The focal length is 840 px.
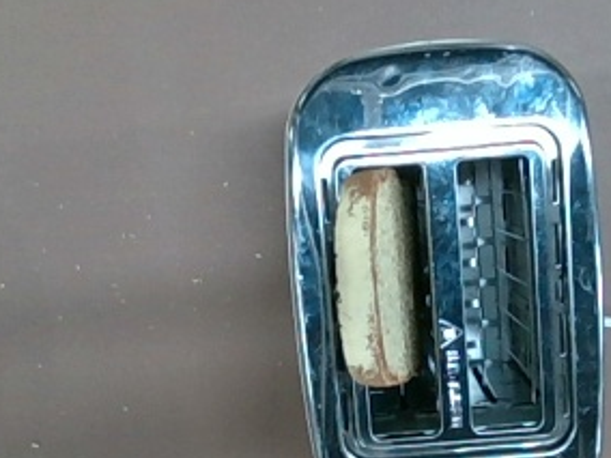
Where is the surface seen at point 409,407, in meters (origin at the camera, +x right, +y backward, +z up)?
(0.056, -0.435, -0.095)

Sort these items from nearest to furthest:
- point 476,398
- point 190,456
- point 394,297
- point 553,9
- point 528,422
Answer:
point 394,297 < point 528,422 < point 476,398 < point 553,9 < point 190,456

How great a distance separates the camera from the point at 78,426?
616 mm

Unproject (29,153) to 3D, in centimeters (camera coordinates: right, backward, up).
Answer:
(-19.5, -60.8, 5.2)

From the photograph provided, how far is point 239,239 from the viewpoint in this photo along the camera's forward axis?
599 millimetres

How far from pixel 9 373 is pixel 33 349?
26mm

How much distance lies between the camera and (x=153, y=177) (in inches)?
23.66

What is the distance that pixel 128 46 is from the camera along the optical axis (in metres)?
0.597

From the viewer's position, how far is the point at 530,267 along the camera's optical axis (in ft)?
1.387

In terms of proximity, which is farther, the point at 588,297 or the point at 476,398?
the point at 476,398

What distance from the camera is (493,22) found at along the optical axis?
577mm

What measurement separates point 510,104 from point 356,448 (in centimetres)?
18.8

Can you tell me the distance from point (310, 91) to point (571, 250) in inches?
5.90

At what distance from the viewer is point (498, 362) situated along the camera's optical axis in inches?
19.34

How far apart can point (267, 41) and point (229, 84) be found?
0.131ft

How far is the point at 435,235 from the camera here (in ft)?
1.336

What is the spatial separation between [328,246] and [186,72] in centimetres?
23.5

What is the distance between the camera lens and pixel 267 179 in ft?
1.952

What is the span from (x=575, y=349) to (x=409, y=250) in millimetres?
98

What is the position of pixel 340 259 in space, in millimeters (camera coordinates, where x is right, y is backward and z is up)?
(17, -398, -15)

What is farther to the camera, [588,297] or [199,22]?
[199,22]

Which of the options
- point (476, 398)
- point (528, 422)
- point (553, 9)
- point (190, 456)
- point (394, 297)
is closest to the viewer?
point (394, 297)
